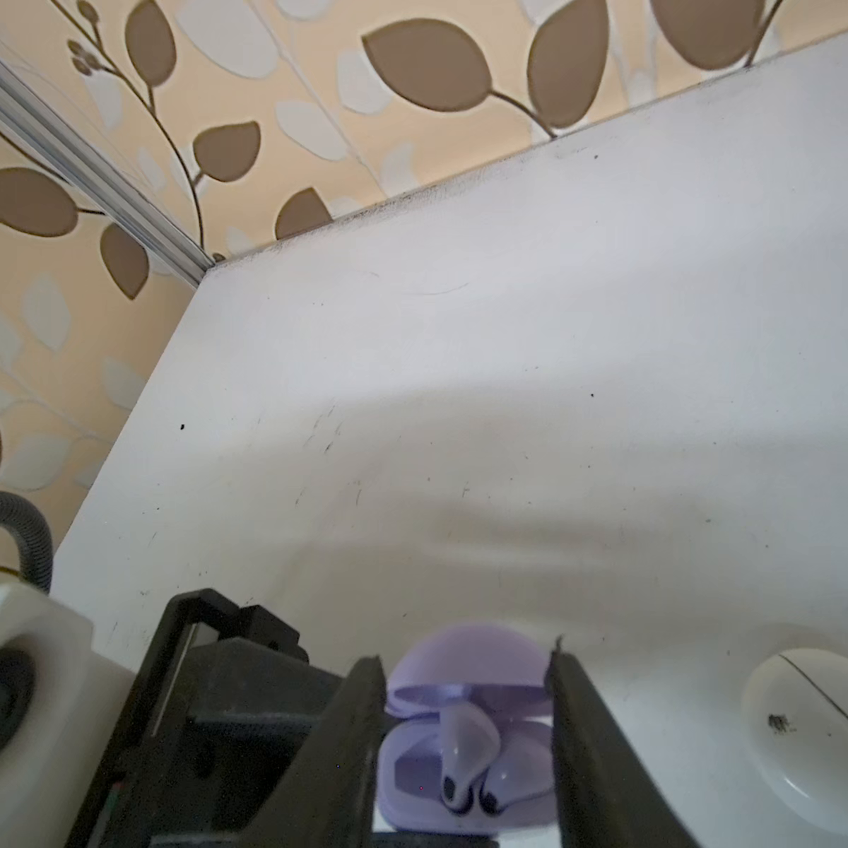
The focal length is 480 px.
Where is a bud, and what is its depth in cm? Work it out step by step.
Location: (470, 733)
Endpoints: (441, 758), (498, 755)
Size in the image = sqrt((498 - 441)**2 + (758 - 755)**2) = 57 px
Physical size ~ 1.3 cm
Distance = focal length * physical size / size in the image = 480 * 1.3 / 57 = 10.9 cm
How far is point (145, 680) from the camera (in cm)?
14.1
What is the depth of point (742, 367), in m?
0.249
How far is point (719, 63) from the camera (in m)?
0.387
